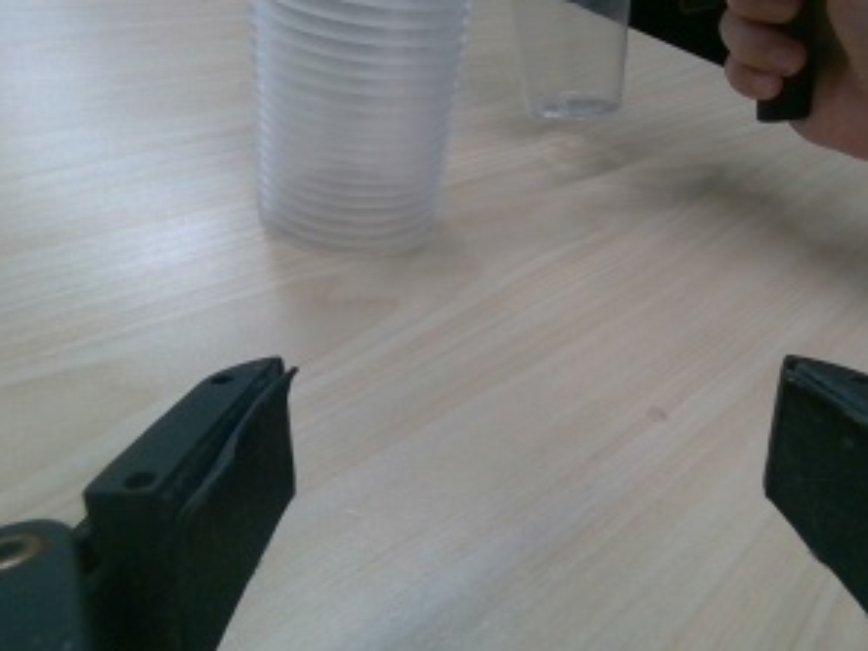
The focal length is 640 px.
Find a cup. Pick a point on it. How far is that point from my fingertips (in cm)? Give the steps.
Where the fingertips would meet: pixel (520, 394), depth ~ 11.4 cm
Cup: pixel (356, 57), depth ~ 18.9 cm
Forward = object depth - fingertip depth = 18.9 - 11.4 = 7.5 cm
Right of the fingertips ~ -4.2 cm
Down from the fingertips ~ -9.6 cm
Total distance = sqrt(forward**2 + right**2 + down**2) = sqrt(7.5**2 + (-4.2)**2 + (-9.6)**2) = 12.9 cm
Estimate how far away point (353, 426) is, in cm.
17.6
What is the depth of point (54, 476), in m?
0.150
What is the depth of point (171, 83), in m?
0.317
